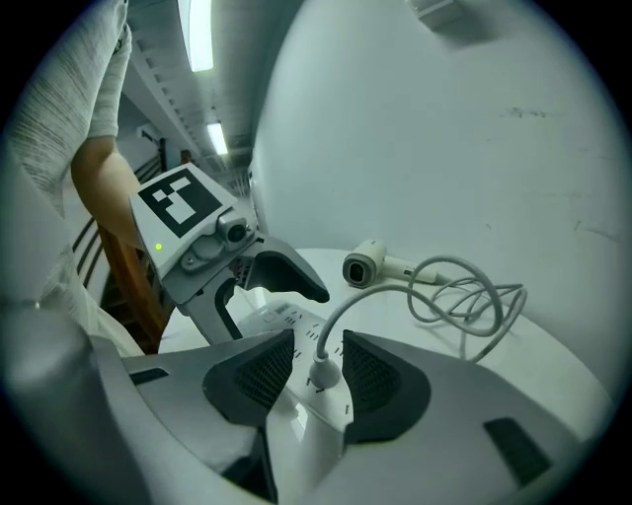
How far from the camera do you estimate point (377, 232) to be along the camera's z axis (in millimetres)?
404

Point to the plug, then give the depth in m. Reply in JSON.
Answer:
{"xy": [325, 372], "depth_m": 0.099}

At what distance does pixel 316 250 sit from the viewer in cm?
54.5

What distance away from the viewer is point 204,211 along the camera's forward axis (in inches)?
3.95

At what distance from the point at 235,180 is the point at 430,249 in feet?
15.080

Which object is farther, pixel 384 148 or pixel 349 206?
pixel 349 206

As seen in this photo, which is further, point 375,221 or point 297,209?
point 297,209

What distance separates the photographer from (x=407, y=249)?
326 millimetres

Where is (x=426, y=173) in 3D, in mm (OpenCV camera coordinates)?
(219, -160, 236)

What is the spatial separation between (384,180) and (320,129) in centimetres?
38.4

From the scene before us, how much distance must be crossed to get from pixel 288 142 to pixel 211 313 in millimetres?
1034

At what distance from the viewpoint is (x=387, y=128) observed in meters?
0.270

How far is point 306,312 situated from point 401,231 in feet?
0.950

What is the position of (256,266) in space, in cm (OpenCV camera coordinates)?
(-6.5, 1.5, 15.5)

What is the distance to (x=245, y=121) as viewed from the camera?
181.1cm

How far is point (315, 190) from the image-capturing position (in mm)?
669

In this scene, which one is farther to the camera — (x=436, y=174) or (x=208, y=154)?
(x=208, y=154)

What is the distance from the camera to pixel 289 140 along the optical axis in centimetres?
78.3
